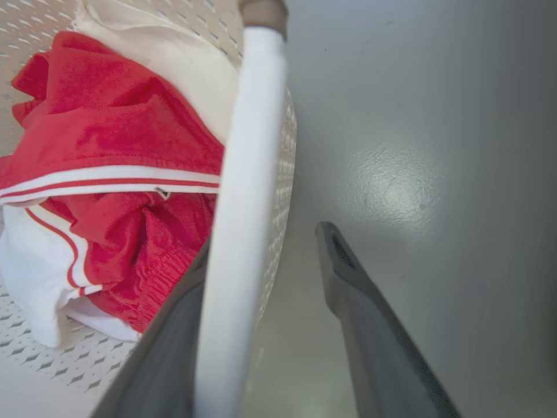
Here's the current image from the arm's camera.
Looking at this photo, is the surface at (28, 61) or the surface at (143, 278) farther from where the picture was taken?
Looks like the surface at (28, 61).
Which is farther from the spot the photo was taken from, the surface at (172, 127) or the surface at (7, 137)?
The surface at (7, 137).
Need depth of the surface at (188, 65) from the camera. (Unit: cm)
Estimated at 17.8 centimeters.
Estimate the camera's range to the surface at (156, 216). (Unit: cm)
Roughly 17.3 centimeters from the viewpoint.
